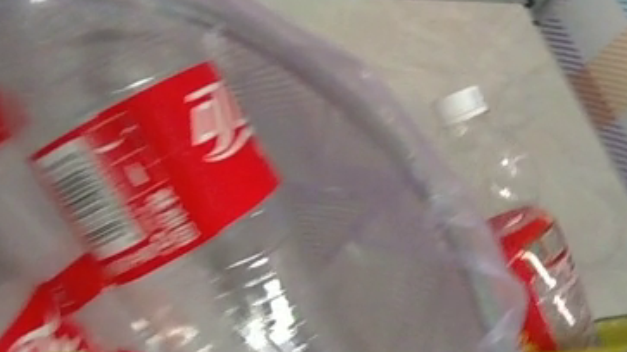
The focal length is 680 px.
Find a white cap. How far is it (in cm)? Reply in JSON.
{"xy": [458, 107], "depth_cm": 38.5}
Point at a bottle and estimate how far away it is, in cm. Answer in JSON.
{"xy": [501, 171], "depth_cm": 70.2}
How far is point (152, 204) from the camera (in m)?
0.194
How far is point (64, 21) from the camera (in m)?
0.205
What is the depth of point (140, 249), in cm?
19.4
